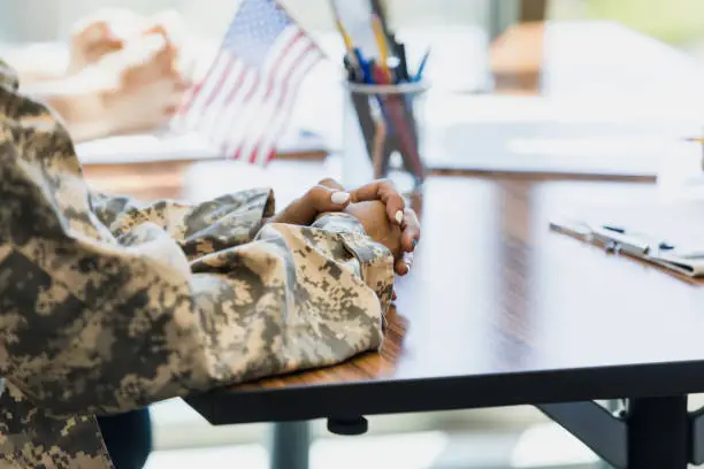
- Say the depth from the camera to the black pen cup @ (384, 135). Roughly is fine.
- Estimated at 7 ft.
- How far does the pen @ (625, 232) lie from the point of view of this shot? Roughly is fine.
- Maybe 6 ft.
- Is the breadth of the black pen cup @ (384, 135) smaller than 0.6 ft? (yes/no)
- yes
